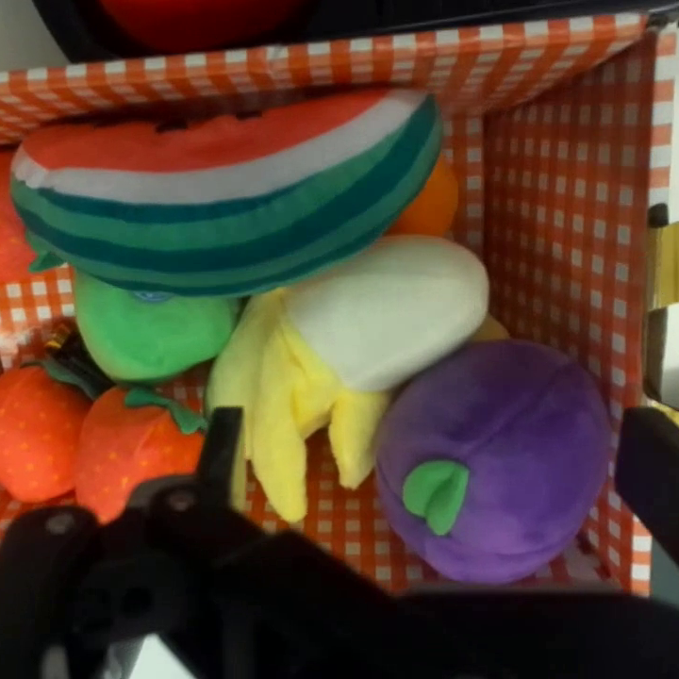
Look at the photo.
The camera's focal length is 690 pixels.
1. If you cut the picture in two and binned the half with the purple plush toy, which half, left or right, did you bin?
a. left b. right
b. right
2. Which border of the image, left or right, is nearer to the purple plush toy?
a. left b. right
b. right
